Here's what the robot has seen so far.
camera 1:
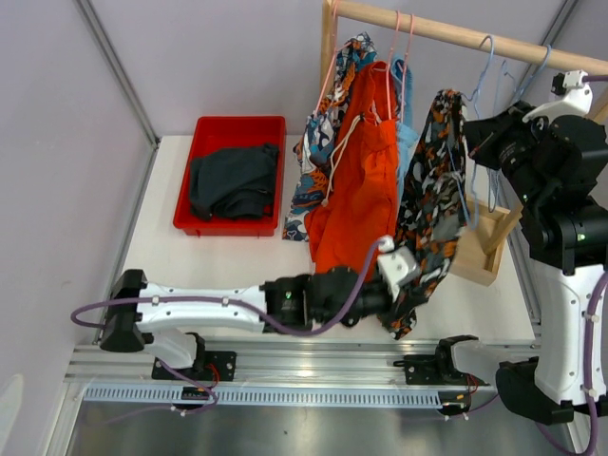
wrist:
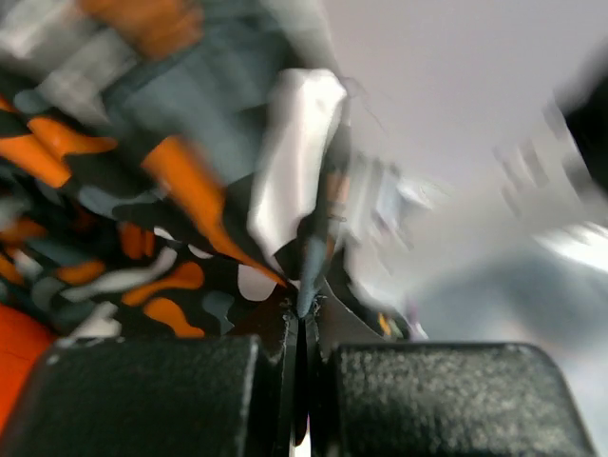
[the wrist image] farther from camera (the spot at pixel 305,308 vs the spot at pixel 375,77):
the spot at pixel 375,77
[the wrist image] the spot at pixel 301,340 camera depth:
0.081 meters
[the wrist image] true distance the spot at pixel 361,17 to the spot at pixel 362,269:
0.339 meters
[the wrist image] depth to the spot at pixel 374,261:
0.343 meters
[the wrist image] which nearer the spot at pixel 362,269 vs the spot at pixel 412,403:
the spot at pixel 412,403
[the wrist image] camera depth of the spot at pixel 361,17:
0.470 meters
